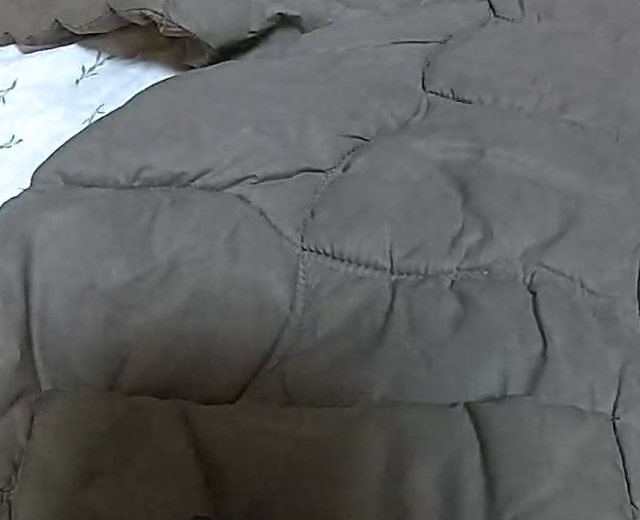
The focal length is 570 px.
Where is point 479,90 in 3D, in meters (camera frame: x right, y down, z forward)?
(0.058, -0.067, 0.208)

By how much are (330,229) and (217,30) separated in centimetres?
13.0

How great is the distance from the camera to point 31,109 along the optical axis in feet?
0.83

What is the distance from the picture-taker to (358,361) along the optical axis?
0.12 meters

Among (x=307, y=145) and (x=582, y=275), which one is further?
(x=307, y=145)

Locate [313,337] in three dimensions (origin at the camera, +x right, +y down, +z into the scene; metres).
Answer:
(-0.001, 0.018, 0.129)

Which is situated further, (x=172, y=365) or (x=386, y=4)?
(x=386, y=4)

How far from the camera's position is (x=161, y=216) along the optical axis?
15.6 centimetres

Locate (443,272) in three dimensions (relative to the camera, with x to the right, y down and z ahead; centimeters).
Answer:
(3.0, 0.3, 13.9)

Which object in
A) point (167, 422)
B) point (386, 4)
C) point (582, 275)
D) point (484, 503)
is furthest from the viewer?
point (386, 4)

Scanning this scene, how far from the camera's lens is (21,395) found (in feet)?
0.40

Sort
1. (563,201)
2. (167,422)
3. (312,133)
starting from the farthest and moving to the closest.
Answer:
1. (312,133)
2. (563,201)
3. (167,422)

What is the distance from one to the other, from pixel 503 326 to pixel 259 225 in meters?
0.07

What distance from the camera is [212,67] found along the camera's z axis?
21.5 cm

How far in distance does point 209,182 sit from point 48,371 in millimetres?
70

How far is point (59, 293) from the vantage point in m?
0.14

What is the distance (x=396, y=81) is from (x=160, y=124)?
0.291 feet

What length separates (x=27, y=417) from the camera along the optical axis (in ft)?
0.39

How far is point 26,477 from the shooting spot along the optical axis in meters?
0.11

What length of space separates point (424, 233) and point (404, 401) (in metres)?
0.05

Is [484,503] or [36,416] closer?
[484,503]

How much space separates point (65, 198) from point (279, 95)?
0.08m

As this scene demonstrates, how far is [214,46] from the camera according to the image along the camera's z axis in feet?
0.77
